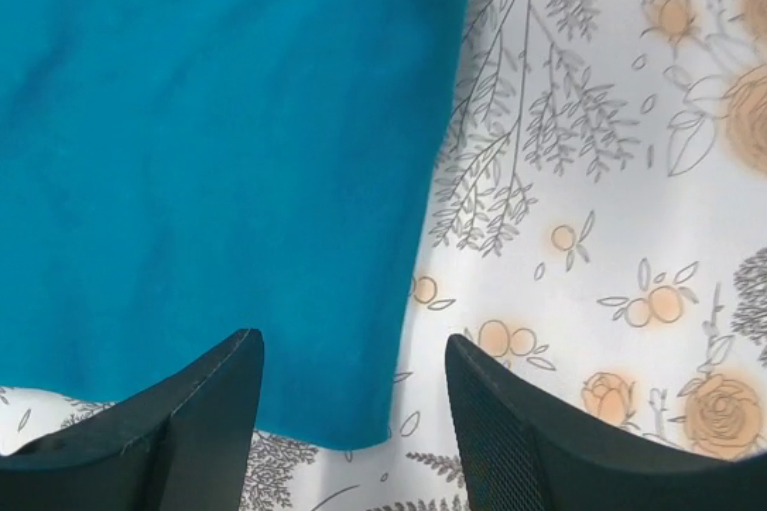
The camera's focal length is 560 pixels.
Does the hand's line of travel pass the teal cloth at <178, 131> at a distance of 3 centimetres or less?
No
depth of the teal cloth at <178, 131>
About 18.3 centimetres
